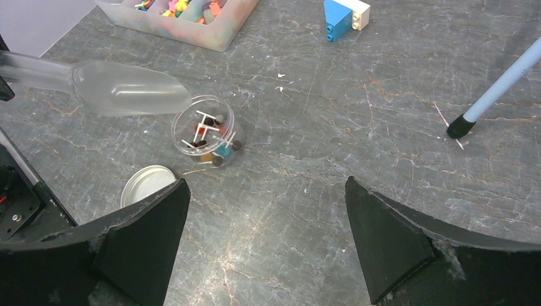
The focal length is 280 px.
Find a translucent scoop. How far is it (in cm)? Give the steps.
Position in the image: (118, 89)
Endpoints: (90, 109), (98, 60)
Size in the image = sqrt((98 - 90)**2 + (109 - 60)**2) = 50 px
Actual size ~ 4.9 cm
Distance from the camera = focal length * actual size / size in the image = 280 * 4.9 / 50 = 27.4 cm
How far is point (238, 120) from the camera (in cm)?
39.9
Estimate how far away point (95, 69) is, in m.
0.268
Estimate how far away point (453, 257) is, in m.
0.062
